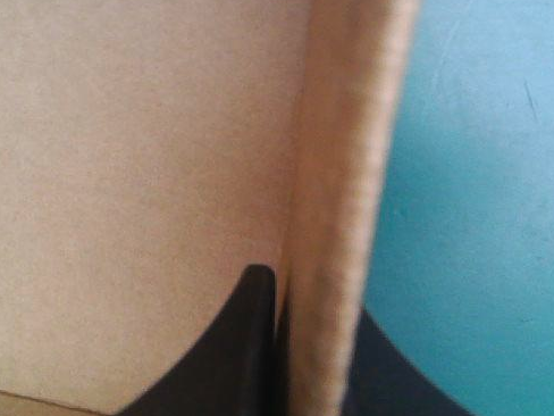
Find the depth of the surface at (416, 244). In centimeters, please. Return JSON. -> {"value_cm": 16.4}
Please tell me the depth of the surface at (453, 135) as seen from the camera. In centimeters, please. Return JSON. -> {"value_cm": 15.2}
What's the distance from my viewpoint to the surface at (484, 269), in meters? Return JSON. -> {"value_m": 0.163}
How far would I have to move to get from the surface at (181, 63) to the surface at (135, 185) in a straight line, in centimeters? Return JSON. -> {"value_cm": 3.9}
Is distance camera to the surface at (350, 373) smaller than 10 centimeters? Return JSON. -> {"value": true}
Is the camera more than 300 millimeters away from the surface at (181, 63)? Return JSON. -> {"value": false}
